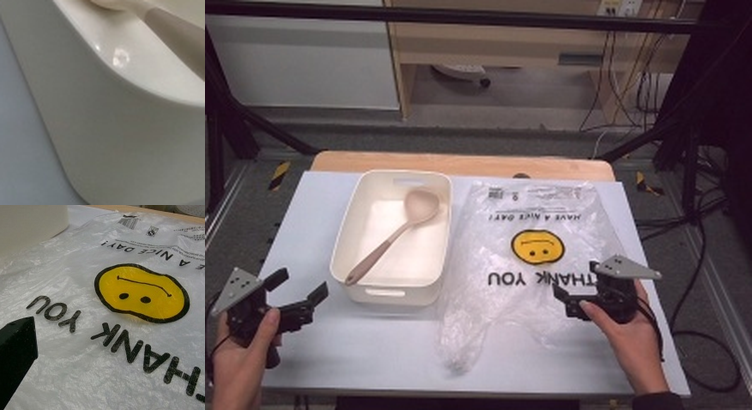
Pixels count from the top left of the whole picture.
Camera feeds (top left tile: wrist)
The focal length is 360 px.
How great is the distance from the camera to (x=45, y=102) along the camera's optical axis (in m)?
0.215

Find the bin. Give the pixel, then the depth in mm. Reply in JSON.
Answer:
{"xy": [114, 144], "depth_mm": 161}

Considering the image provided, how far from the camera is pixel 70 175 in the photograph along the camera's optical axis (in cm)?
20.1

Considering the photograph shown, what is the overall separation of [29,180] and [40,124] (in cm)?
4.3

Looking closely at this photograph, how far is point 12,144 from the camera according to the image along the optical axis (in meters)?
0.216

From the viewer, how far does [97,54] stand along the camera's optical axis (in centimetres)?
14.2

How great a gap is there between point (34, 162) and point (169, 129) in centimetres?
9.6

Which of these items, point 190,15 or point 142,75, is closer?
point 142,75

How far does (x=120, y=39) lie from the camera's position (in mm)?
332

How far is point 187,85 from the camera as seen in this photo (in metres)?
0.305

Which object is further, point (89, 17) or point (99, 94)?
point (89, 17)

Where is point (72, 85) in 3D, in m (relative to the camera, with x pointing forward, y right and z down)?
(0.171, -0.015, -0.008)

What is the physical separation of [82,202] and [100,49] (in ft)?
0.492

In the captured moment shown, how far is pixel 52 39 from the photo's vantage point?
0.586ft

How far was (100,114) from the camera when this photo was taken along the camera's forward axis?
0.516ft

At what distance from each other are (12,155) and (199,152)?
105mm

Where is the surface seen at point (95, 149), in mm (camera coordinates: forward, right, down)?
(172, -4, 21)
